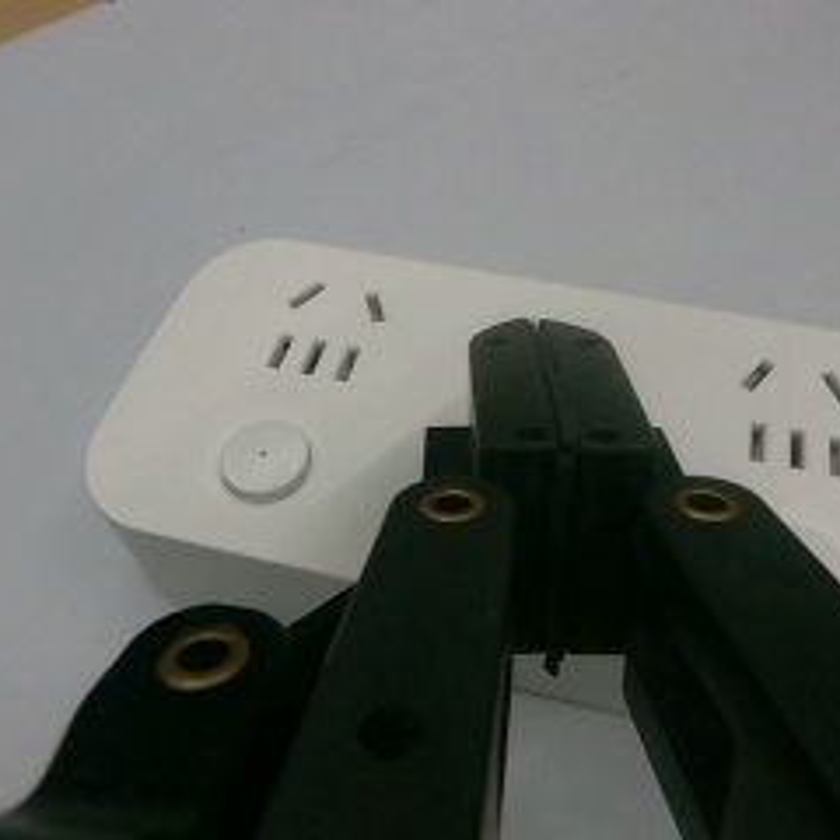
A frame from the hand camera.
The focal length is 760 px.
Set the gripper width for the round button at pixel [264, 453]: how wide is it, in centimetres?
1.4 cm or so.

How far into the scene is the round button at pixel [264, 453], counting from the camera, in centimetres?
The round button at pixel [264, 453] sits about 12.4 cm away.

